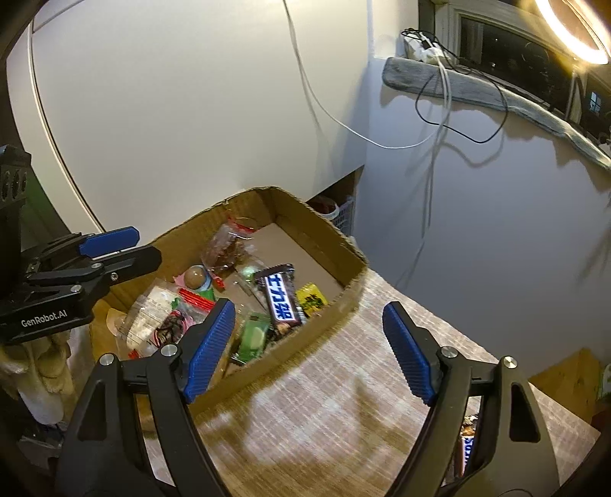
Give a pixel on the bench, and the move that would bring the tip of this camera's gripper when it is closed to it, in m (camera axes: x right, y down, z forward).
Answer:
(344,401), offset (0.030, 0.098, 0.033)

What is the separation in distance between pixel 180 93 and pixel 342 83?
1.107ft

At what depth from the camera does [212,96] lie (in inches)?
10.47

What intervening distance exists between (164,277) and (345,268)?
208 millimetres

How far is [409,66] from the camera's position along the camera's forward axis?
1.216ft

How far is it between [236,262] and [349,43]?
486 mm

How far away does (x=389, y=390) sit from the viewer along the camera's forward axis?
164 mm

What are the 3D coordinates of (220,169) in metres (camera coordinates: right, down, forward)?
(-0.136, -0.115, 0.345)

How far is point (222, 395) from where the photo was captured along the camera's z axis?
0.492ft

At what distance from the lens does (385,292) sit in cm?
23.2

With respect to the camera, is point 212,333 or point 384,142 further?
point 384,142

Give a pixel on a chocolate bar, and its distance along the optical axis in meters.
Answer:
[281, 302], 0.202 meters

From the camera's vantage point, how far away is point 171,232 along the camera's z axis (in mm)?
230

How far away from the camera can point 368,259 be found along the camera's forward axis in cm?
87.8

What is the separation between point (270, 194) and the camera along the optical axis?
0.274 metres

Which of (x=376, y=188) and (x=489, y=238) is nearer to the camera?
(x=489, y=238)

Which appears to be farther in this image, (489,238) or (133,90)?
(489,238)

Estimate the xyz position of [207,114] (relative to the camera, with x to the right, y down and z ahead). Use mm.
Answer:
(-141, -179, 278)

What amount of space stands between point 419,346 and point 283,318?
134mm
